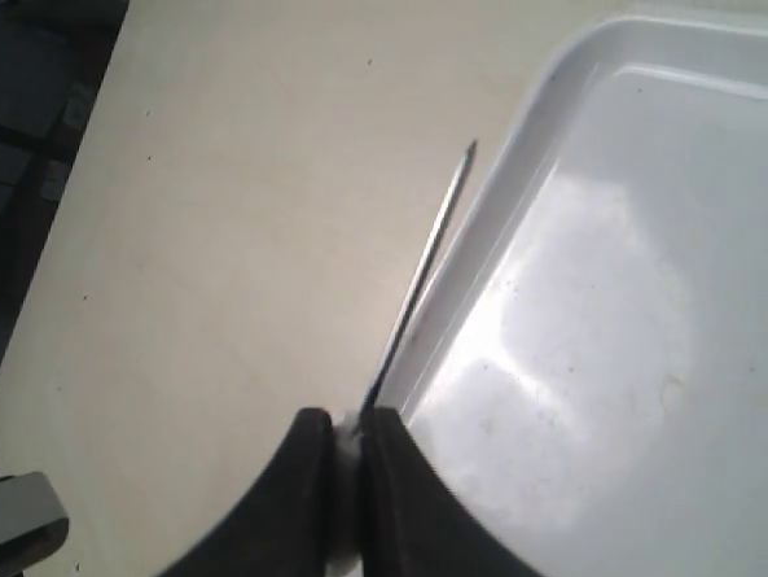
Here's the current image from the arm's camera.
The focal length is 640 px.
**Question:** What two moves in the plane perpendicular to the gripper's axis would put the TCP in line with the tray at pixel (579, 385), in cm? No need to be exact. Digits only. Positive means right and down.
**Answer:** [+7, +3]

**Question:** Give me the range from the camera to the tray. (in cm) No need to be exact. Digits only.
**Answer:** 20

